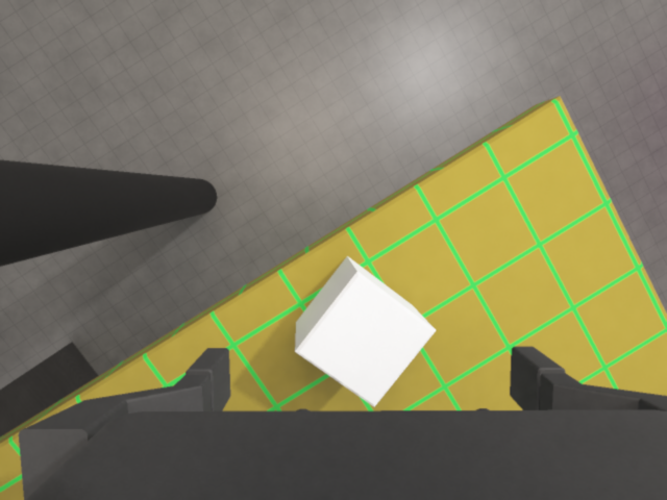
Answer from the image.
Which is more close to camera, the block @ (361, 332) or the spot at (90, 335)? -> the block @ (361, 332)
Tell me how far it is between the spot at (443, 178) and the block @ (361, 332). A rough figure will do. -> roughly 0.10 metres
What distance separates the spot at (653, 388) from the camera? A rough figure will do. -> roughly 0.28 metres
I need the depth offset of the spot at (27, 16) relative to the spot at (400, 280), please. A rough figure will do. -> roughly 0.75 metres
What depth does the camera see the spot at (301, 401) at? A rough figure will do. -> roughly 0.26 metres
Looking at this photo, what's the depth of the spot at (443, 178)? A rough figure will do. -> roughly 0.25 metres
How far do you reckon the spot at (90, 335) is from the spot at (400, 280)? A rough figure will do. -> roughly 1.12 metres
